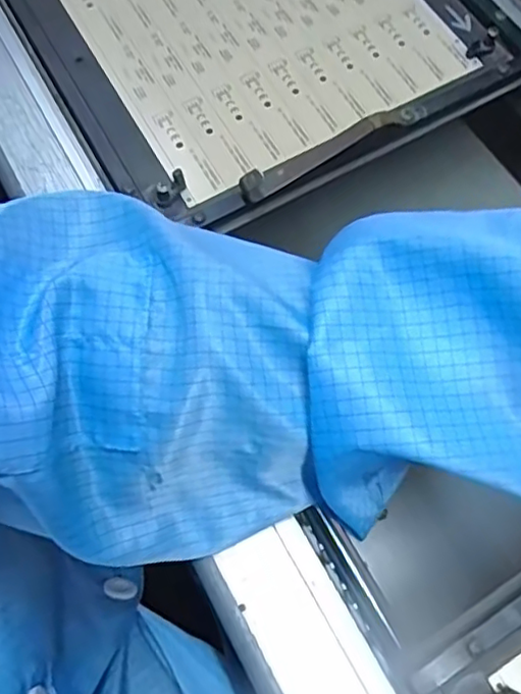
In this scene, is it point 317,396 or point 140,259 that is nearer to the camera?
point 317,396

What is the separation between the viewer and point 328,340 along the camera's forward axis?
22.4cm

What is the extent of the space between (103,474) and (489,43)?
1.136 ft

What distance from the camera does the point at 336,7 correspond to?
1.337 feet

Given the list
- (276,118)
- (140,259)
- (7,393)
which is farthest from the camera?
(276,118)

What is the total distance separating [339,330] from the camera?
22.6cm

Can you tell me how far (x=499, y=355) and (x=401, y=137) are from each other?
19.2cm

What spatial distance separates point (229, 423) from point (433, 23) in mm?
321

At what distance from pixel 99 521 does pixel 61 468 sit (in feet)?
0.102

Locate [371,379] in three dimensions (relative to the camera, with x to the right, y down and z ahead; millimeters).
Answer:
(39, 11, 221)

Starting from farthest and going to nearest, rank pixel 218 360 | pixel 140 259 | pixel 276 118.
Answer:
pixel 276 118
pixel 140 259
pixel 218 360

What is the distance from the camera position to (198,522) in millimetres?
270

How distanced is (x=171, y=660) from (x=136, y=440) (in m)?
0.220

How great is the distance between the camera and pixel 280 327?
23.2 cm

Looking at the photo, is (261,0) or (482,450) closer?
(482,450)

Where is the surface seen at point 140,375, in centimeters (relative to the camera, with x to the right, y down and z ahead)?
(-4.4, 1.0, 23.6)

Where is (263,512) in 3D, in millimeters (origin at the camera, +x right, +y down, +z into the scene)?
(2, 71, 277)

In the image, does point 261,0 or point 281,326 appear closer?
point 281,326

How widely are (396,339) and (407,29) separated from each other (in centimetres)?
27.4

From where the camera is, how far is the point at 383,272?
9.29 inches

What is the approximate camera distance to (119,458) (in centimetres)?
24.6

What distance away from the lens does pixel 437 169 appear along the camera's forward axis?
47.5 cm

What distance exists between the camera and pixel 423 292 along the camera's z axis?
0.233 m
